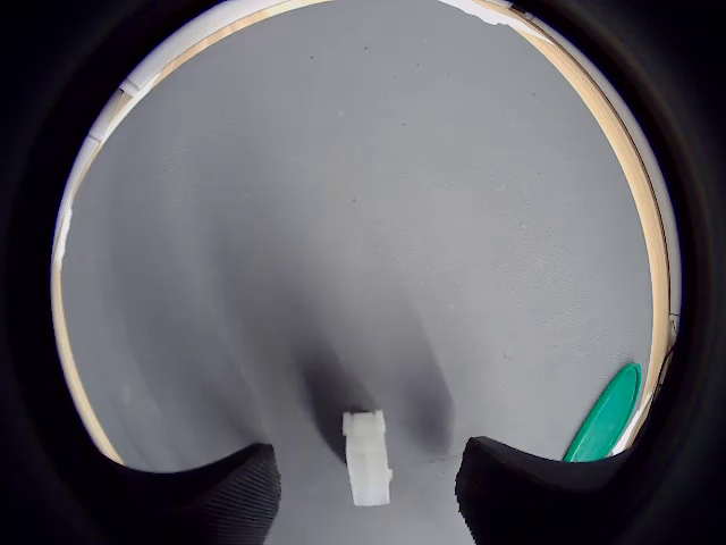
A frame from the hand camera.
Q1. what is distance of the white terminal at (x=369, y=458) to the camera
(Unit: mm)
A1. 68 millimeters.

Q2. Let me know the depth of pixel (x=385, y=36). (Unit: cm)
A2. 9.2 centimeters.

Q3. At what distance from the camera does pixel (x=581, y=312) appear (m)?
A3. 0.093 meters.

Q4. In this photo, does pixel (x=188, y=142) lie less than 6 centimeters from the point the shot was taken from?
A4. No.

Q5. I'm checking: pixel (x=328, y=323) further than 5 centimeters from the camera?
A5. Yes.

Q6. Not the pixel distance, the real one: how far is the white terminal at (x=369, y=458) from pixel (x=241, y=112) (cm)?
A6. 11.6 centimeters.

